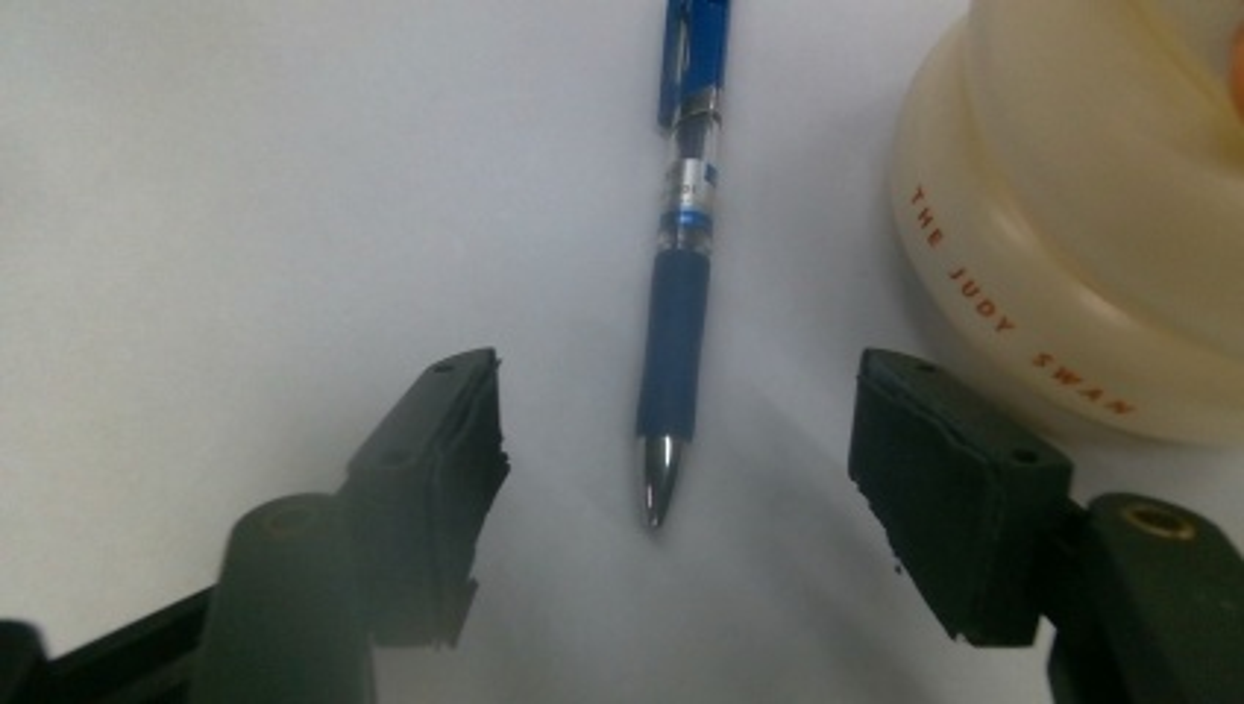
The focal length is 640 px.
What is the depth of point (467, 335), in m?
0.136
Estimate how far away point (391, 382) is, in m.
0.133
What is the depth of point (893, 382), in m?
0.087
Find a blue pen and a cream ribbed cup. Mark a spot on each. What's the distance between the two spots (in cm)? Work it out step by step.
Blue pen: at (682, 262), depth ≈ 13.0 cm
Cream ribbed cup: at (1084, 221), depth ≈ 9.0 cm
Difference across the image ≈ 5.4 cm
Depth difference = 13.0 - 9.0 = 4.0 cm
Distance = sqrt(difference across the image^2 + depth difference^2) = sqrt(5.4^2 + 4.0^2) = 6.7 cm
